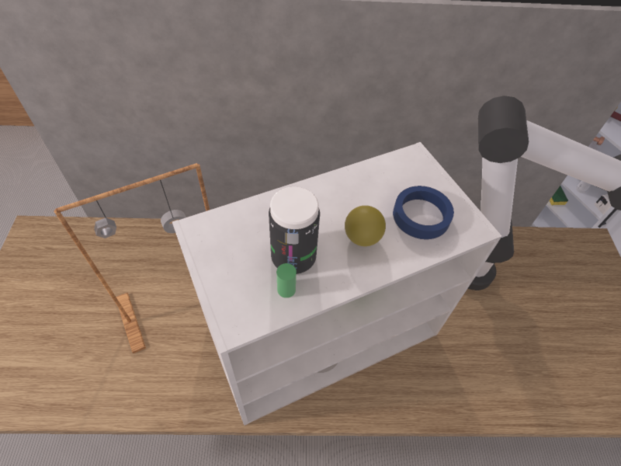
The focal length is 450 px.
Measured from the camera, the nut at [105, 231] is 82 cm away.
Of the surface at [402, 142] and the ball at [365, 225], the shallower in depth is the ball at [365, 225].
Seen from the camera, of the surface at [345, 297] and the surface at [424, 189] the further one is the surface at [424, 189].
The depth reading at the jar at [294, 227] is 61 cm.
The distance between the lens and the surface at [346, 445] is 170 cm.
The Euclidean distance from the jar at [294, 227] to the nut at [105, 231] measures 41 cm.
